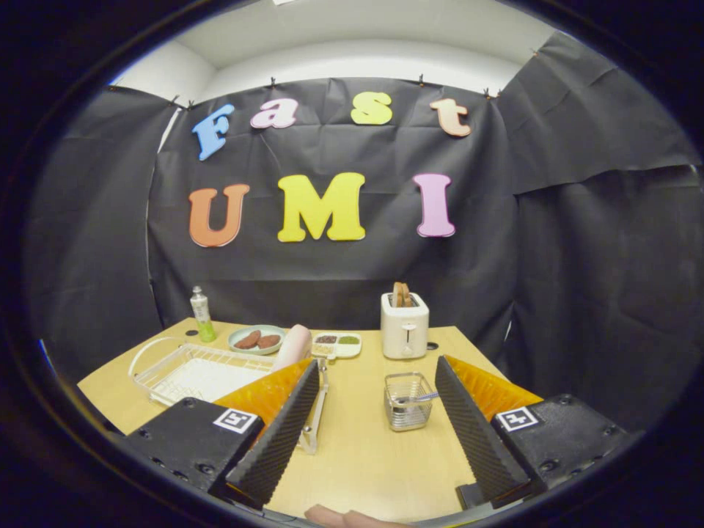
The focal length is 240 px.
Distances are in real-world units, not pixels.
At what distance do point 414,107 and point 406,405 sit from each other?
1285mm

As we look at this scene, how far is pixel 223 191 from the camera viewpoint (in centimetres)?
88.7

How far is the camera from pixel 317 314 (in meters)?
0.93

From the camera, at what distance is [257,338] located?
71.9cm

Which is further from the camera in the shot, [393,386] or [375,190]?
[375,190]

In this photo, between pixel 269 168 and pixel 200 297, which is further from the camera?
pixel 269 168

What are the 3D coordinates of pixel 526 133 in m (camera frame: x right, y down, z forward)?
(0.720, -0.660, 0.637)

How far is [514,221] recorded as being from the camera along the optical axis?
87.0cm

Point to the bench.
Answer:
(358, 455)

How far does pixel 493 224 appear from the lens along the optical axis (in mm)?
894

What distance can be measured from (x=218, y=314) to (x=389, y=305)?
30.41 inches

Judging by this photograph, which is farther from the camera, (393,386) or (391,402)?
(393,386)

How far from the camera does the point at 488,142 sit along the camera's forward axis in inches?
33.55

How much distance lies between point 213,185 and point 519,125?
4.660 ft

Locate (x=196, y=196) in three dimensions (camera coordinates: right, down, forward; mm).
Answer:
(-738, -361, 875)

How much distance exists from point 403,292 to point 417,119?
0.91 metres

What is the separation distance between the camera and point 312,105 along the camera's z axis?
86.6 centimetres

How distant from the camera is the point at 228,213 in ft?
2.94

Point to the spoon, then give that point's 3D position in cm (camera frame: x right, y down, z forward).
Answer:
(419, 398), at (10.0, 24.3, 30.2)
